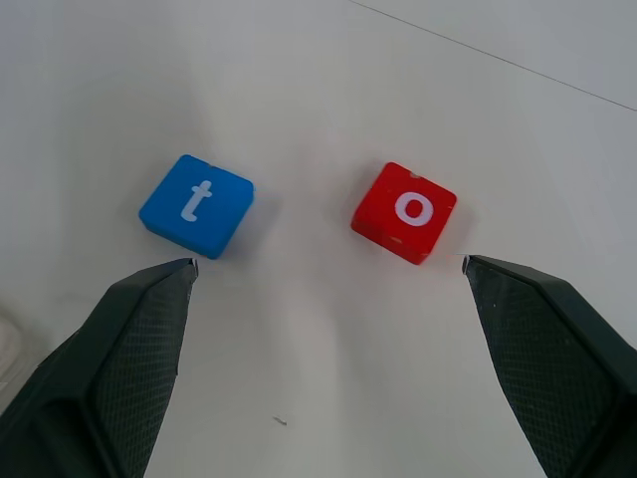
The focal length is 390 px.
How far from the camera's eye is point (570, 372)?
6.3 centimetres

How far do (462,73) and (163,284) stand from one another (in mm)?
187

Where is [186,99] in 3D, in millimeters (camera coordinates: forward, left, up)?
(185, 60, 66)

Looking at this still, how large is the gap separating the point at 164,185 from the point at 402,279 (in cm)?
9.7

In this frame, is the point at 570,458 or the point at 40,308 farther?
the point at 40,308

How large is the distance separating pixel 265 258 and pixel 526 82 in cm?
16.5

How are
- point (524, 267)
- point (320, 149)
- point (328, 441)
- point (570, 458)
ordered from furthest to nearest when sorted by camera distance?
point (320, 149) → point (328, 441) → point (524, 267) → point (570, 458)

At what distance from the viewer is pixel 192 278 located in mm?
108

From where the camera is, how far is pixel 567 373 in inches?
2.51

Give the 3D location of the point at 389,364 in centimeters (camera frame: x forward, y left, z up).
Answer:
(13.7, -2.7, -4.4)

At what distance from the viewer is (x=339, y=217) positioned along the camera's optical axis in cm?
16.2

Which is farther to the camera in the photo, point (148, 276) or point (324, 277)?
point (324, 277)

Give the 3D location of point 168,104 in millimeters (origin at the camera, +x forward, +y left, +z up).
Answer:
(183, 68, 63)

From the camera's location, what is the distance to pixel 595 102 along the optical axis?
0.199 m

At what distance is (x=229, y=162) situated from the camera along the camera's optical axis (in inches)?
6.72

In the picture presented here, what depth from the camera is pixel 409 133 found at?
0.181m

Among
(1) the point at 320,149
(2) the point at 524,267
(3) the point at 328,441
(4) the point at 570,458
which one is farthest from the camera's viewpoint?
(1) the point at 320,149

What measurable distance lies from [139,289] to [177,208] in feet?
0.248

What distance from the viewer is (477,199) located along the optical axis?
6.58 inches

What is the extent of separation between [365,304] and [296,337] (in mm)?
29

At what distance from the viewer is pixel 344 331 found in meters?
0.143

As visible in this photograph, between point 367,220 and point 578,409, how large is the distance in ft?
0.324
